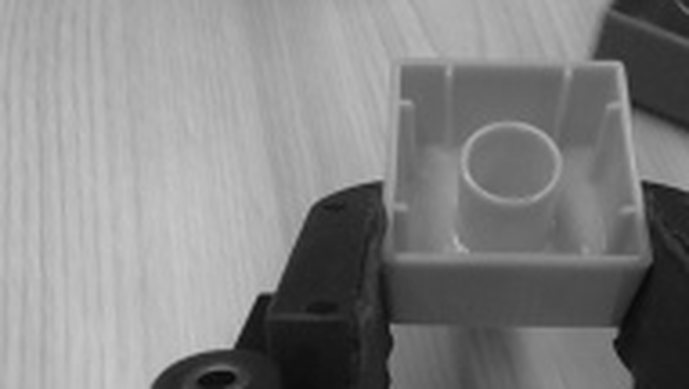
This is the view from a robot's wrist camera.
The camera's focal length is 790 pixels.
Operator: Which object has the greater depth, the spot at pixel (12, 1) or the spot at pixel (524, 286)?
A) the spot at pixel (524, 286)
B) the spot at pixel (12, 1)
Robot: B
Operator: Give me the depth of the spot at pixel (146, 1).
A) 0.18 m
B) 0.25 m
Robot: A
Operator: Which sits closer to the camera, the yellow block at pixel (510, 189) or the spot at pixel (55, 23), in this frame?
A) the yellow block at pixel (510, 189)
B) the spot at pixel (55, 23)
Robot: A
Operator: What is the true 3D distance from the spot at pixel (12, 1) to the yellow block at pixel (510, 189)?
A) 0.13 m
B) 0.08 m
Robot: A
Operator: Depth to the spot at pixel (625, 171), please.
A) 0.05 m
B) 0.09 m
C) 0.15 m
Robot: B
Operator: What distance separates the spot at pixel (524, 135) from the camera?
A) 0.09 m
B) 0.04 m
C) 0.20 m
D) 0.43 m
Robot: A
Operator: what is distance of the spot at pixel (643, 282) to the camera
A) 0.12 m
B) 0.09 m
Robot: B
